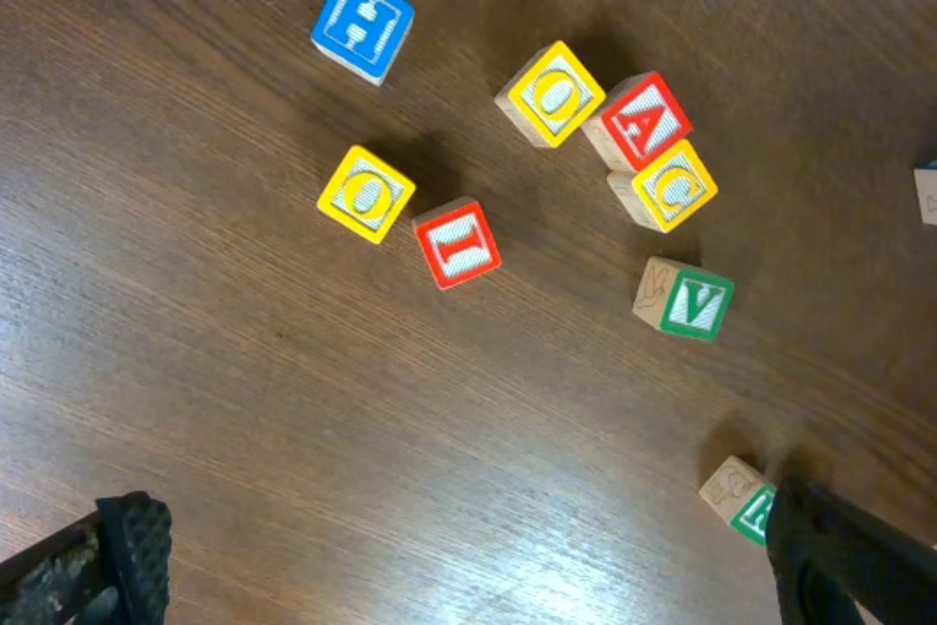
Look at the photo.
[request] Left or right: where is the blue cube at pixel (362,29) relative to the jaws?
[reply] Left
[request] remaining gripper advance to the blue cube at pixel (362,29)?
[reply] 17.3 cm
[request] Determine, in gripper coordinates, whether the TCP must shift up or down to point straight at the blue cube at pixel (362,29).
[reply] Up
